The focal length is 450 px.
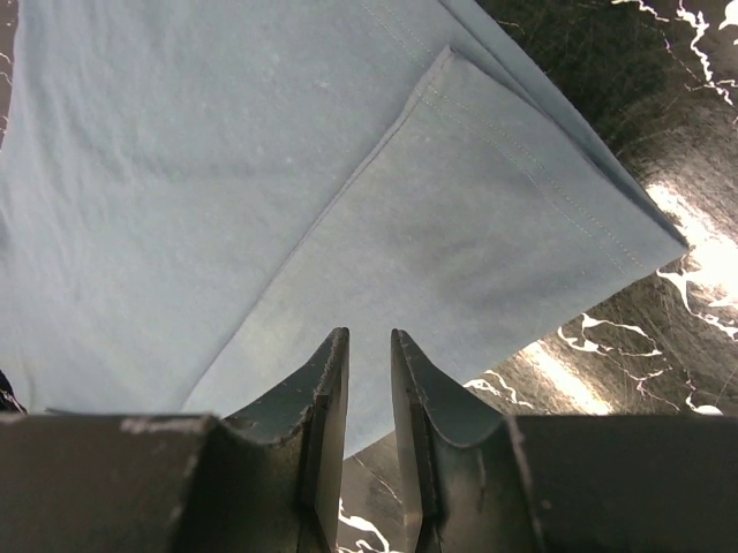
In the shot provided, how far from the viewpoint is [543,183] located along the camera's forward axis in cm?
18.9

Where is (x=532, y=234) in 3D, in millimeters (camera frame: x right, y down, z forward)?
(70, -21, 199)

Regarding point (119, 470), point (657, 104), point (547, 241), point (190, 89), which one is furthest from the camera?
point (190, 89)

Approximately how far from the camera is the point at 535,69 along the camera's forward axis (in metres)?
0.175

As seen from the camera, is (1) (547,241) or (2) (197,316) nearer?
(1) (547,241)

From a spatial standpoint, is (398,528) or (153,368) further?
(153,368)

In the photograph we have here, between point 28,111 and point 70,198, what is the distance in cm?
7.0

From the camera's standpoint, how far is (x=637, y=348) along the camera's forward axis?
0.195 m

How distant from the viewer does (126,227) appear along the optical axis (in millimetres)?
333

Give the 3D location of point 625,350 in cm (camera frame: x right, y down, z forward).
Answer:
(11.1, 3.1, 19.8)

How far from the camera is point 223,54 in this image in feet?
0.790

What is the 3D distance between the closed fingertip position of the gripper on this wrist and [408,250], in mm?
91

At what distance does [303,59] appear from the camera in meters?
0.220

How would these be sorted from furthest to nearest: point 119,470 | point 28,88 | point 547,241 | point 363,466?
1. point 28,88
2. point 363,466
3. point 547,241
4. point 119,470

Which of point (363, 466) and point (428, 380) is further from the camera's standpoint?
point (363, 466)

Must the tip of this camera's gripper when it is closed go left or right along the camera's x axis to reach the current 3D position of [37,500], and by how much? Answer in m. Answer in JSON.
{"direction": "left", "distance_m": 0.021}

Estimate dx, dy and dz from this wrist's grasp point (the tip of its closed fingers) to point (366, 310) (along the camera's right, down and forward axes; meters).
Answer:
(-0.002, -0.003, 0.107)

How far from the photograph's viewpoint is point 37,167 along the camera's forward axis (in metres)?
0.361

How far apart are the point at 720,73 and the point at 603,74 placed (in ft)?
0.117

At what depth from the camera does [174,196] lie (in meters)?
0.297

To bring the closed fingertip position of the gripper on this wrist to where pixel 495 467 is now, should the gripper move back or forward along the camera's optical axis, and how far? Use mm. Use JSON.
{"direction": "back", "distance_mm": 104}

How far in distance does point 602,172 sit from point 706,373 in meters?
0.095

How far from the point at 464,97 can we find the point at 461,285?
8.6 cm

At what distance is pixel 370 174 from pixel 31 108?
11.43 inches

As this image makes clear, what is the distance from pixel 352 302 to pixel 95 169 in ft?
0.734

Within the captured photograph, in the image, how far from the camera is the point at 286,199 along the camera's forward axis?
25.5 cm

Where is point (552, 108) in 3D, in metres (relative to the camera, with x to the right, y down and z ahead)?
(0.071, -0.069, 0.178)
